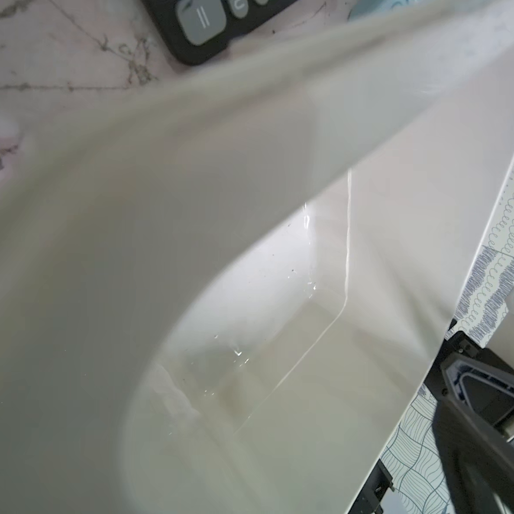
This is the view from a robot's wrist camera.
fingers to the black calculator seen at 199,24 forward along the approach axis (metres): 0.12
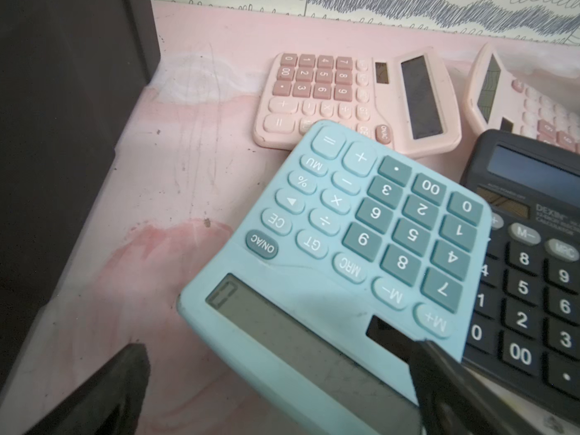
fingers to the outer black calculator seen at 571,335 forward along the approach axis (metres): 0.04
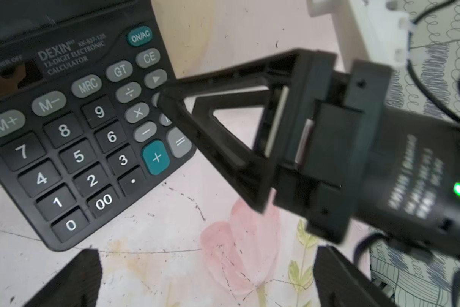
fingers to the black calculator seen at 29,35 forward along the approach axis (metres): 0.08
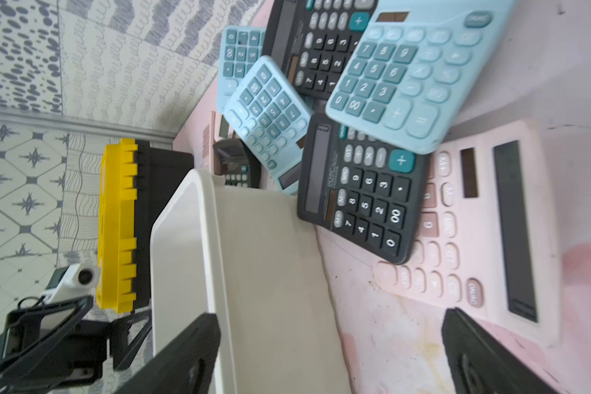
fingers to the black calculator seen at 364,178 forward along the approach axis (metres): 0.15
